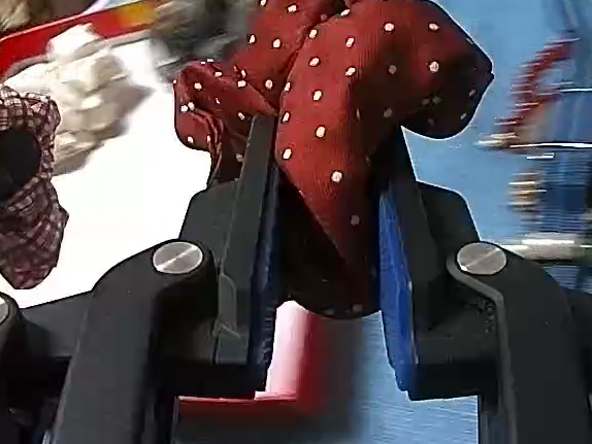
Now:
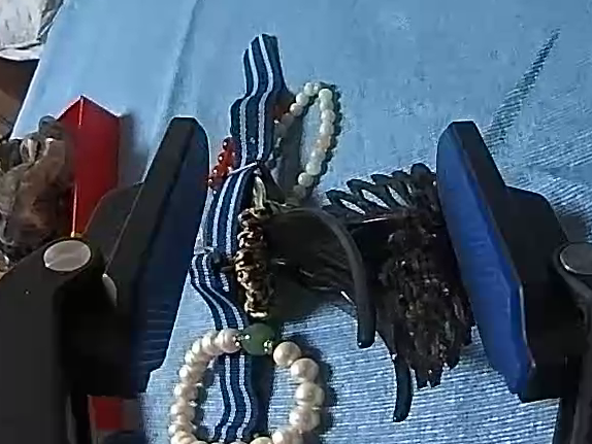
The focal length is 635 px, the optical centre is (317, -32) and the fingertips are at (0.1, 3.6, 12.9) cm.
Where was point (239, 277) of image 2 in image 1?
out of view
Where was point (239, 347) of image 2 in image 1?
[570, 255]
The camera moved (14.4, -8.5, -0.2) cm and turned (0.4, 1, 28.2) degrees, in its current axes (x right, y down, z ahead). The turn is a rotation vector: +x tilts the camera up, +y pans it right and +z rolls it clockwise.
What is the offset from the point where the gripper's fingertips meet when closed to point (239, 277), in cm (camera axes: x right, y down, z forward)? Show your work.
Same point in image 1: out of view, so can't triangulate
Depth ≈ 19.8 cm
Right of the camera ≈ -2.7 cm
Down from the camera ≈ 10.6 cm
Offset = (right, down, depth) - fingertips = (-2.7, 10.6, 19.8) - (0.1, 3.6, 12.9) = (-2.8, 7.0, 6.9) cm
Would closing now pinch that exact spot? no
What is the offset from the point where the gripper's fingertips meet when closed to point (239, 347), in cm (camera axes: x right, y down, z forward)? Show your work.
Same point in image 1: (570, 255)
Lens distortion: too large to triangulate
Depth ≈ 19.6 cm
Right of the camera ≈ -2.8 cm
Down from the camera ≈ 13.5 cm
Offset = (right, down, depth) - fingertips = (-2.8, 13.5, 19.6) - (0.1, 3.6, 12.9) = (-2.9, 9.9, 6.7) cm
Would closing now pinch that exact spot? no
